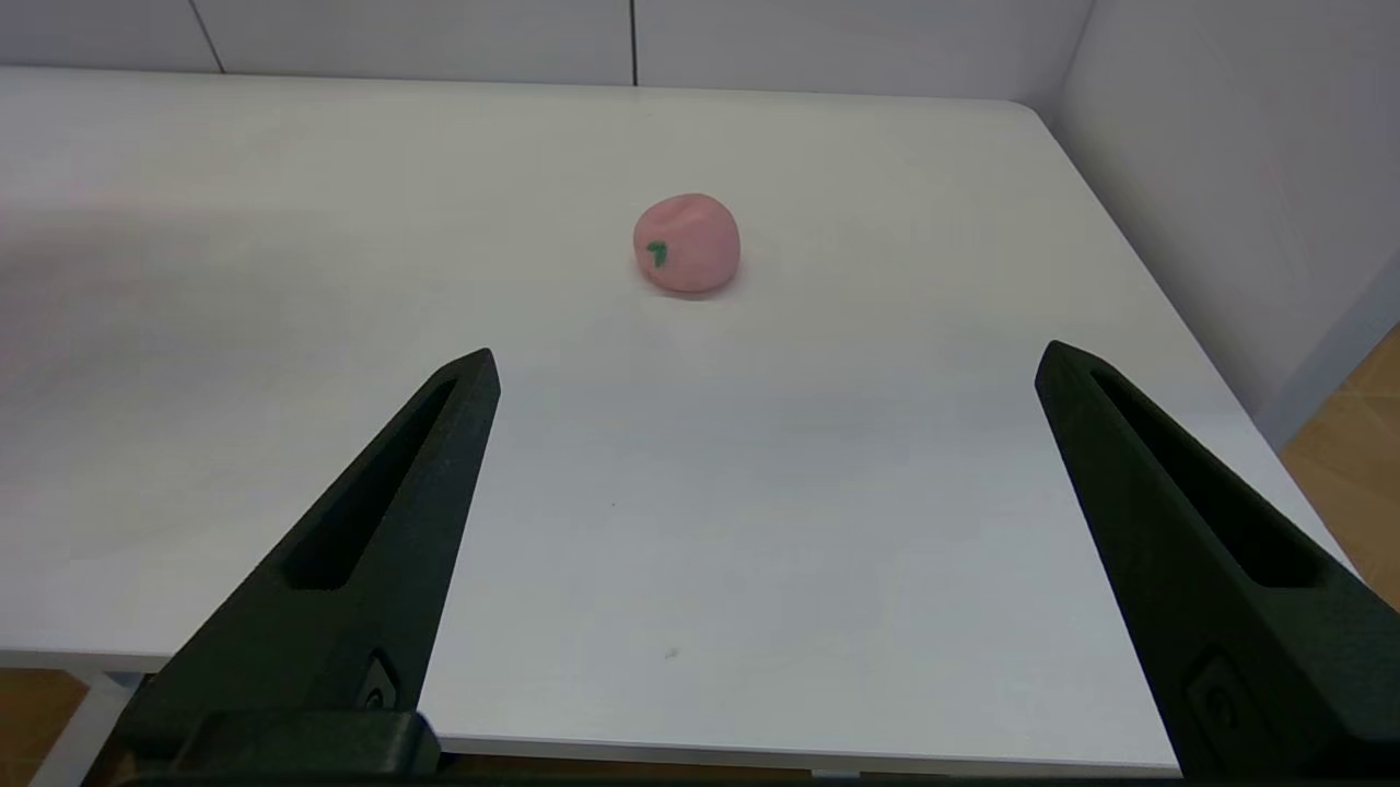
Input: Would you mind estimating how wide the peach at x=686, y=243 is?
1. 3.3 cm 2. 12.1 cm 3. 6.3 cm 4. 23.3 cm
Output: 3.
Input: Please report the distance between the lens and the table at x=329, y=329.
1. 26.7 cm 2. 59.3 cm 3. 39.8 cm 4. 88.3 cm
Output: 3.
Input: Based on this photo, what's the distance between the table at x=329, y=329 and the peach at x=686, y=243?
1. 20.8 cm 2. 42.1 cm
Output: 1.
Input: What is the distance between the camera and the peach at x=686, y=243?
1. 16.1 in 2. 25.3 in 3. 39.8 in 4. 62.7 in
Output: 1.
